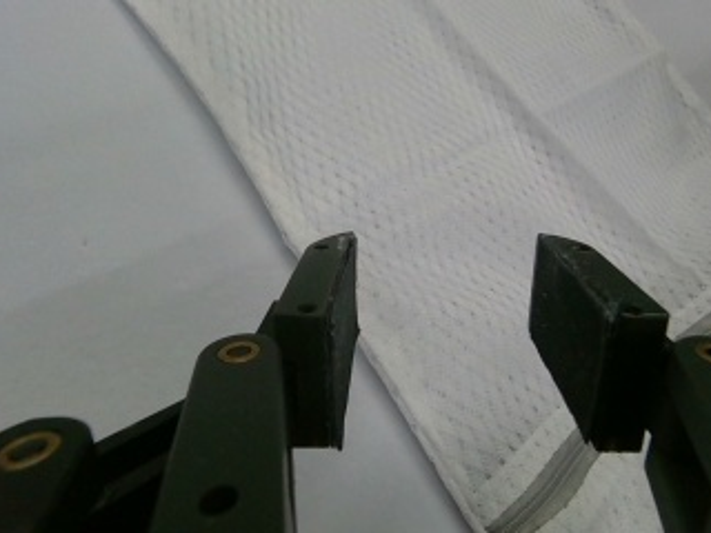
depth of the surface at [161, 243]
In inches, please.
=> The camera is 6.4 inches from the surface at [161, 243].
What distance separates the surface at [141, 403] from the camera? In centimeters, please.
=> Approximately 14.2 centimeters.
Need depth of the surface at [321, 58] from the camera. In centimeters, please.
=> The depth is 21.2 centimeters.
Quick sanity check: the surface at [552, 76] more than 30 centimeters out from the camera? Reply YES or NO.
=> NO
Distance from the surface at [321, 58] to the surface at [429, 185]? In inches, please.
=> 2.9 inches or so.
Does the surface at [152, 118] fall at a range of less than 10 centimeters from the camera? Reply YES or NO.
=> NO
